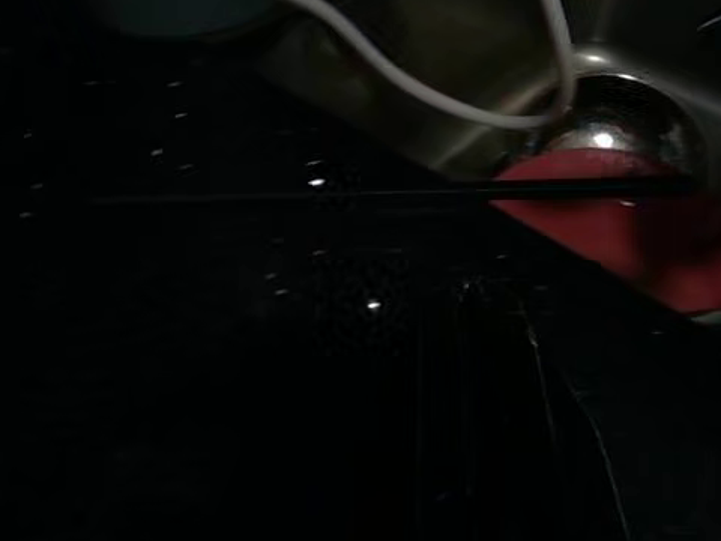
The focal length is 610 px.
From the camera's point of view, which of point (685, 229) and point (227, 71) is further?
point (685, 229)

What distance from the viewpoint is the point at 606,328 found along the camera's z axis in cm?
17.6

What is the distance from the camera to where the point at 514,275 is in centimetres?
19.2

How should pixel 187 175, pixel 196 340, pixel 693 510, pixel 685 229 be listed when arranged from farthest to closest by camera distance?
pixel 685 229 > pixel 187 175 > pixel 196 340 > pixel 693 510

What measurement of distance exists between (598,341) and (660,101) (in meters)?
0.430

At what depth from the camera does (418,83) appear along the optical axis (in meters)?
0.448

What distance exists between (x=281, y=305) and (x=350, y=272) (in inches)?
0.96

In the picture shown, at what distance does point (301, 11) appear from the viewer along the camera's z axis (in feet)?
1.261

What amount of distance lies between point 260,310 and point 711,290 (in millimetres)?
326

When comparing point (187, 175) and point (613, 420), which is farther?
point (187, 175)

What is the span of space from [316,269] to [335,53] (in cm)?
26.2

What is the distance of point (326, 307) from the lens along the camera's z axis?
18.7 centimetres

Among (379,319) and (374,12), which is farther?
(374,12)

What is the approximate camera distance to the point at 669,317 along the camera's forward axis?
0.177 metres

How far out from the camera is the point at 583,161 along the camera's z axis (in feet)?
1.435

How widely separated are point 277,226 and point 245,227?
0.011 metres

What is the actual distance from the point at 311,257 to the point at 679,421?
11.9cm

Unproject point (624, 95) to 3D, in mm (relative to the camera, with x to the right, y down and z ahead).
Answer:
(237, -158, 520)

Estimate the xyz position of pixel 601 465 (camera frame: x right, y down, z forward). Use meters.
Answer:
(0.027, 0.022, 0.067)

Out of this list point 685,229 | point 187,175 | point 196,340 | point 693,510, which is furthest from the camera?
point 685,229

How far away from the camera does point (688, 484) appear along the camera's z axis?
141 millimetres

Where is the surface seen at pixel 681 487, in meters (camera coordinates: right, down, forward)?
(0.076, 0.052, 0.141)

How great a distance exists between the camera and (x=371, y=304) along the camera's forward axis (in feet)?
0.612
